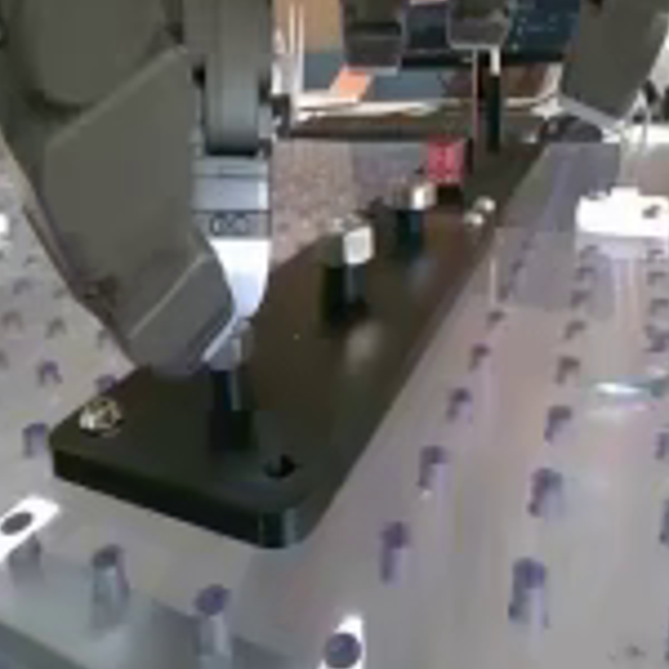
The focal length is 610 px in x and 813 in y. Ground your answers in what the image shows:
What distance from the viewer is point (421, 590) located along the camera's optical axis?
0.109 meters

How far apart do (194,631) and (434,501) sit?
0.167 feet

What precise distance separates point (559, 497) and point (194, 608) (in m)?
0.073

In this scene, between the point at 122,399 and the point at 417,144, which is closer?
the point at 122,399

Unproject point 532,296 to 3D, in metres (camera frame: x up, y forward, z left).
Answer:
(0.010, 0.216, -0.070)

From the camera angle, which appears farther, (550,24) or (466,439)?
(550,24)

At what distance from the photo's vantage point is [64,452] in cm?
14.1

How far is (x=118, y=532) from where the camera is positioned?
0.127 m

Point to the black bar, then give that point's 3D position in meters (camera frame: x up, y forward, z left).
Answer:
(332,372), at (-0.007, 0.163, 0.001)

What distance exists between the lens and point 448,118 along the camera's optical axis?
3.599 ft

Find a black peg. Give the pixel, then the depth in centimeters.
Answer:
(229,412), 14.8 centimeters

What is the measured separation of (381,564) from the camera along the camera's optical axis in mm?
115

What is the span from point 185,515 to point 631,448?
0.098 m

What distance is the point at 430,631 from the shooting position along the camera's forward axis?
0.102 m

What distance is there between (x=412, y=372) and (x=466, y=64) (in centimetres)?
103.2

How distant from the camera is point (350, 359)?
0.169m

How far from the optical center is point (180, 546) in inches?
4.81

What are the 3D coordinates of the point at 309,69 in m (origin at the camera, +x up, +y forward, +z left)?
(0.910, 2.715, 0.111)

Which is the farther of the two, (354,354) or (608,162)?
(608,162)
